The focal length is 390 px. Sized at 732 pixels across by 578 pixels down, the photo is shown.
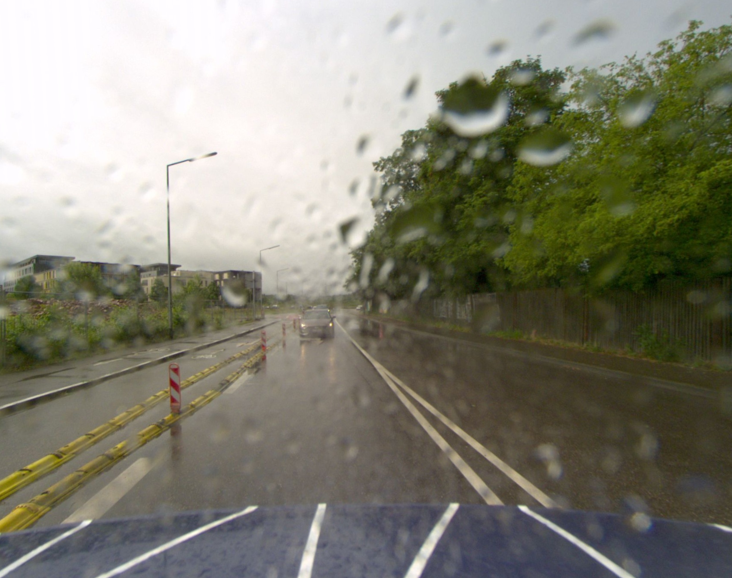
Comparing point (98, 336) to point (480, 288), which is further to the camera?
point (480, 288)

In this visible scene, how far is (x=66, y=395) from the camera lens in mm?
6940

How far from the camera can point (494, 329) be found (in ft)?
64.1

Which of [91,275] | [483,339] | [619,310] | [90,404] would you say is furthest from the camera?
[91,275]

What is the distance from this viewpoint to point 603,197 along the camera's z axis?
1065 cm

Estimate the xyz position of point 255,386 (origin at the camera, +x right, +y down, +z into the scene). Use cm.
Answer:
(-239, 209, 803)

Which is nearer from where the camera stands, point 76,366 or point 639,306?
point 76,366

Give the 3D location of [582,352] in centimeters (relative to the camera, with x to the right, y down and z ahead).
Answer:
(679, 206, 1332)

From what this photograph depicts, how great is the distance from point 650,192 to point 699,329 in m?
3.72

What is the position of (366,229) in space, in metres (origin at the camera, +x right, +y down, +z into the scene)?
(-0.29, -8.98, 61.21)

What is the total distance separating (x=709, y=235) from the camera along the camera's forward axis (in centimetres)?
994

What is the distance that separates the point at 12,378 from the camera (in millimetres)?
8201

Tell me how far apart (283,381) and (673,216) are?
8.25m

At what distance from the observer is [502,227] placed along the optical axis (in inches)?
694

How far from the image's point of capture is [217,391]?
7208 mm

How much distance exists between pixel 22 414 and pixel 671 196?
12.2m

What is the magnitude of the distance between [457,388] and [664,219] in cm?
493

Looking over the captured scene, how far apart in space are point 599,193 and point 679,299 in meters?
3.32

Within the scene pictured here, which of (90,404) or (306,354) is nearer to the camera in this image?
(90,404)

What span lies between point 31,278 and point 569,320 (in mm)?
71428

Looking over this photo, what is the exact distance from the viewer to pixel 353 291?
62.7 metres

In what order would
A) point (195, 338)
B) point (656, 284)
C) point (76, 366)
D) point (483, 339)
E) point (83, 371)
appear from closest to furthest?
point (83, 371), point (76, 366), point (656, 284), point (483, 339), point (195, 338)

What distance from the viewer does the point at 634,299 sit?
39.6 feet
